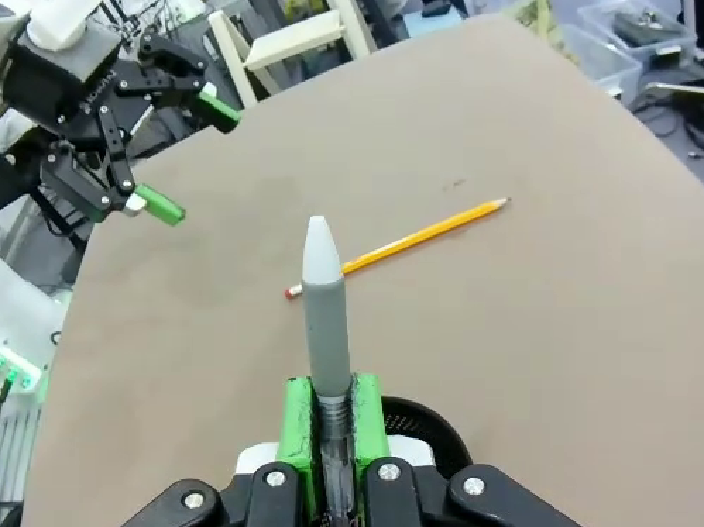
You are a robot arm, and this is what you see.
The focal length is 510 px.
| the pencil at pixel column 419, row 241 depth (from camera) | 14 in. |
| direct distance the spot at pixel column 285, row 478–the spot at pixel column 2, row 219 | 130 in. |
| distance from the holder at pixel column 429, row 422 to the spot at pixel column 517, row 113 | 14 in. |
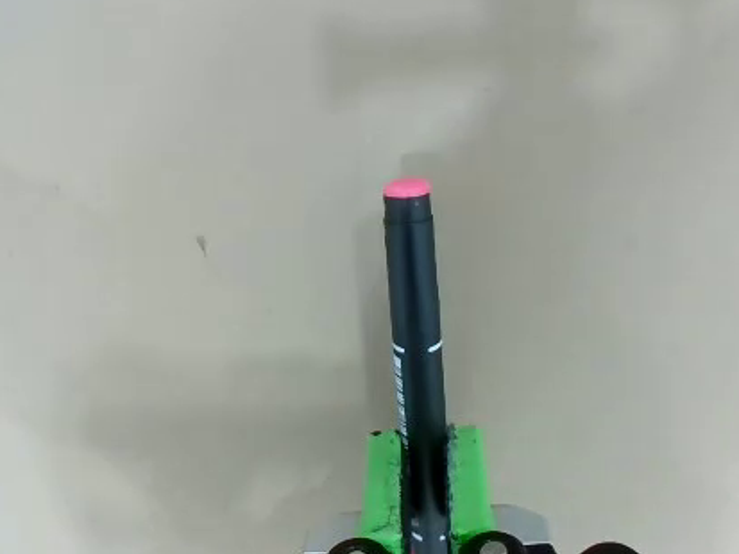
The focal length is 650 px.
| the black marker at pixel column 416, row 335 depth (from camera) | 5 in. |
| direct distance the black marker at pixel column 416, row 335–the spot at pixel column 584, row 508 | 3 in. |
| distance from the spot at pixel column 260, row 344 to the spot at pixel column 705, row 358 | 4 in. |
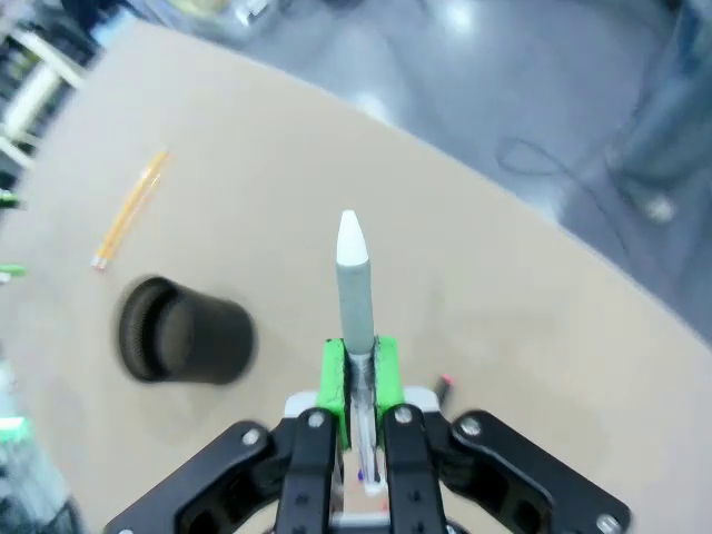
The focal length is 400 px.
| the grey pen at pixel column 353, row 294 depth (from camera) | 5 in. |
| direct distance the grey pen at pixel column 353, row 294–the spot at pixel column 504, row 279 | 9 in. |
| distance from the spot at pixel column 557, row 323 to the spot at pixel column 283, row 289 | 9 in. |
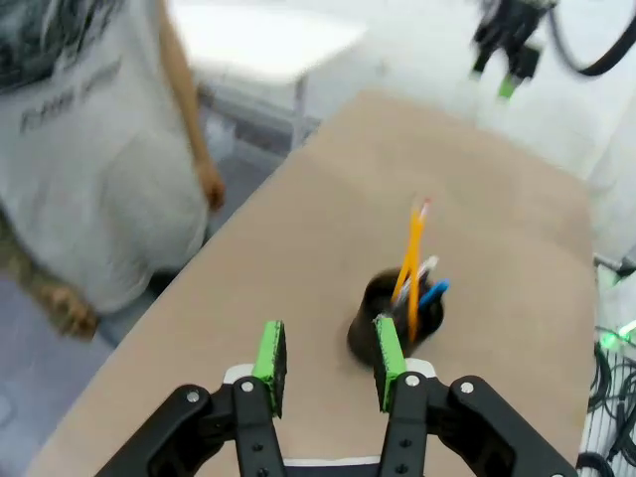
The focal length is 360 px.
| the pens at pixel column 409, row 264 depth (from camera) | 13 in. |
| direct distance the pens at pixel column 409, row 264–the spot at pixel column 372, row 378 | 6 in. |
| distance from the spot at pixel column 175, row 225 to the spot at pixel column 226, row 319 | 9 in. |
